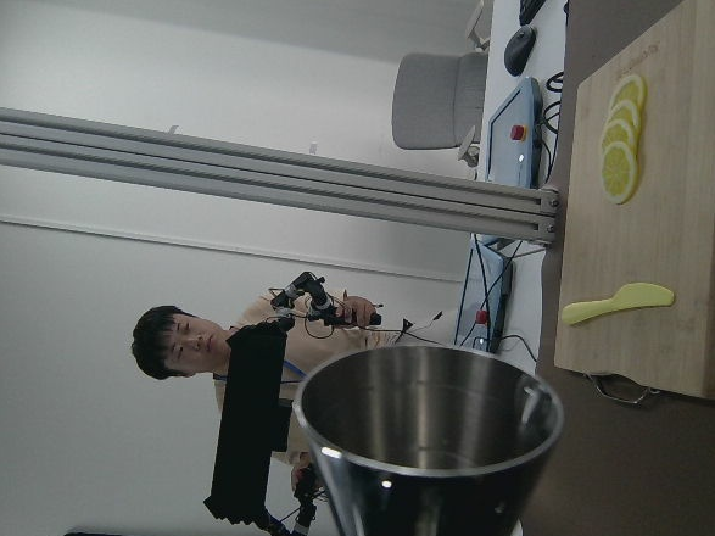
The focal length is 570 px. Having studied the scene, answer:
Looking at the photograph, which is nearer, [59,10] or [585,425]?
[585,425]

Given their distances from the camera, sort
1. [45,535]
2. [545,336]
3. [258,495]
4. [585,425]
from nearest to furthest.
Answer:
[585,425], [545,336], [258,495], [45,535]

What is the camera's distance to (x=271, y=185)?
0.67 meters

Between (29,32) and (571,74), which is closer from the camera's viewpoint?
(571,74)

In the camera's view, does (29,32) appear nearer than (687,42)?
No

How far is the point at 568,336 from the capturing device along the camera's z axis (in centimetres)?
60.2

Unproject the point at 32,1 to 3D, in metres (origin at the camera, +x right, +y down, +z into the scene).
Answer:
(-1.518, -1.243, 2.673)

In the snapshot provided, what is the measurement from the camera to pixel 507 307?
3.664 feet

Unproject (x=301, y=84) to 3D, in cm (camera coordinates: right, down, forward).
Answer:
(-27.1, -88.7, 275.9)

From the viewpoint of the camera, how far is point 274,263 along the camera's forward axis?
2.64 meters

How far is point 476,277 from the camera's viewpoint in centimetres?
123.9

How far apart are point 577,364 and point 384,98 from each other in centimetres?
240.9

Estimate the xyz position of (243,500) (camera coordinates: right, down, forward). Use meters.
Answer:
(-0.251, 0.508, 1.239)

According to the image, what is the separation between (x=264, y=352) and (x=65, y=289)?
1668mm

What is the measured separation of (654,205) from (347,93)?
2451 mm

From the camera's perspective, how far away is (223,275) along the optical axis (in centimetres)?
260.8

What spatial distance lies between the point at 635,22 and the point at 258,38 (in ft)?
8.09

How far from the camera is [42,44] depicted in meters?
2.65

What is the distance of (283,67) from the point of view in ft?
9.05

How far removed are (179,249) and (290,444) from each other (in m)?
1.56

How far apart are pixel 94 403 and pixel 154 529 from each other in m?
0.60

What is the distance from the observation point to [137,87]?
2.67 meters

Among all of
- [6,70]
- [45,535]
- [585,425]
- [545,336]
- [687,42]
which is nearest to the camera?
[687,42]
